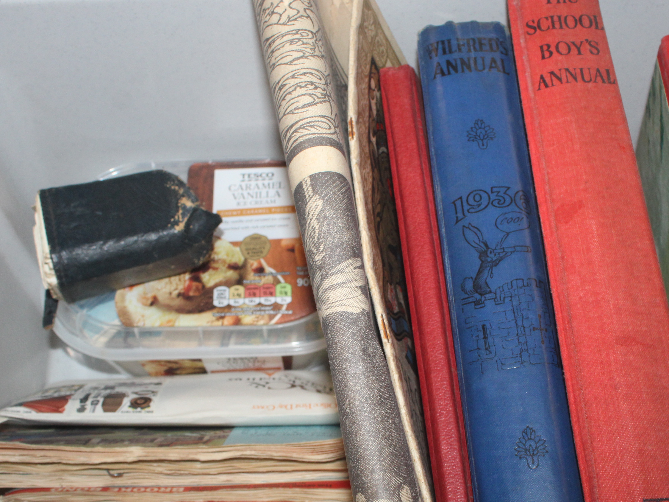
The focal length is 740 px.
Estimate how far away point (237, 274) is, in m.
0.460
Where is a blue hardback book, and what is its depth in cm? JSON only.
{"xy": [499, 312], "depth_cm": 29.1}
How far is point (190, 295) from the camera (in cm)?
45.4
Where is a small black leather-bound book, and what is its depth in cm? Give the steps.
Location: (119, 233)
Endpoints: (36, 249), (217, 215)
Apparent size = √((217 - 36)² + (249 - 215)²) = 184 px
True size ≈ 10.4 cm
Distance = focal length · true size / apparent size = 740 · 10.4 / 184 = 41.8 cm
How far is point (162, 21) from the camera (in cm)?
39.5
